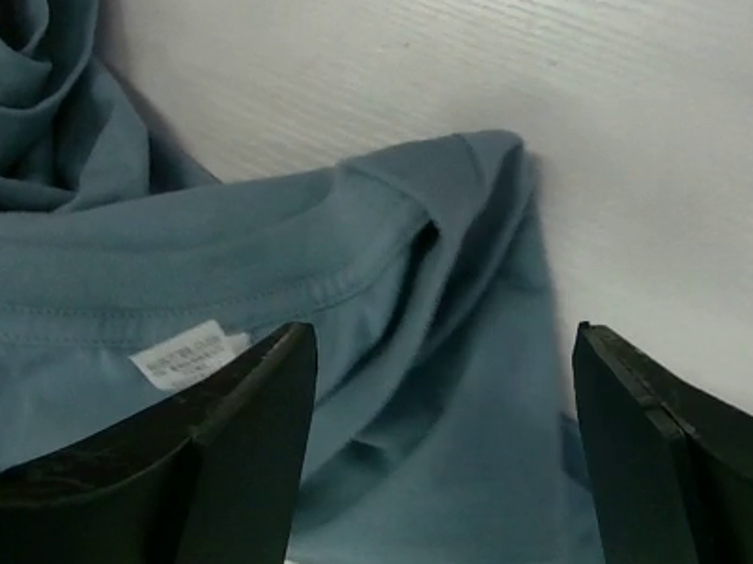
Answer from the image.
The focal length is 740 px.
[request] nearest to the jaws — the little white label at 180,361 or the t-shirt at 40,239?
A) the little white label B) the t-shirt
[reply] A) the little white label
